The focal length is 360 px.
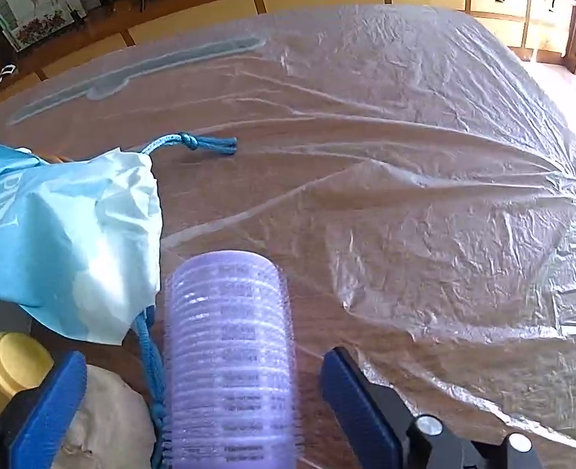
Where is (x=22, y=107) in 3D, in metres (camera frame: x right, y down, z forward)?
(-0.259, -0.140, 0.274)

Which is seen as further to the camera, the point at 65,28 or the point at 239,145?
the point at 65,28

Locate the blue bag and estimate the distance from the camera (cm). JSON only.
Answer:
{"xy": [33, 245], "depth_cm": 10.0}

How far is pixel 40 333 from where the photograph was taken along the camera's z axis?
5.05 inches

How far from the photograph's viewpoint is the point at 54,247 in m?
0.102

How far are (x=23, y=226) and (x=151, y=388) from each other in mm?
73

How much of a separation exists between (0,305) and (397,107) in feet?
0.787

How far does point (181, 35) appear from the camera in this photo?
28.3 cm

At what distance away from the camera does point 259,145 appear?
0.576 feet

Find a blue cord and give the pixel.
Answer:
[190, 144]

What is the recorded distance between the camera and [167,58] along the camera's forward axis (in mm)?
258

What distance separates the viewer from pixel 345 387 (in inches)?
3.72

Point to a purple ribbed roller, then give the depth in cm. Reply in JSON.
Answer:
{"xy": [231, 367], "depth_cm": 8.7}

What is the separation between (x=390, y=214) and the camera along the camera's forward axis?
144 mm

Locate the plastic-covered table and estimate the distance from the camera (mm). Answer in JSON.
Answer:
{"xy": [427, 175], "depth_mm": 154}

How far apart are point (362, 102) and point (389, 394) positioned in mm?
153

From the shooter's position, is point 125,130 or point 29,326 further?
point 125,130

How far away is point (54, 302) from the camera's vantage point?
0.103 m

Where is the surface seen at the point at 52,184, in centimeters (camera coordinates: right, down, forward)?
(-8.1, -1.9, 10.5)

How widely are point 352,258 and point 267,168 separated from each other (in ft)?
0.198

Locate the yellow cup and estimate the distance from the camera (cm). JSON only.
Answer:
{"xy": [13, 373], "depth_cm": 10.0}

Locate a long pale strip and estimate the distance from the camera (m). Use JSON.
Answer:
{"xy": [132, 71], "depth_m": 0.256}

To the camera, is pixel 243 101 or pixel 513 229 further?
pixel 243 101
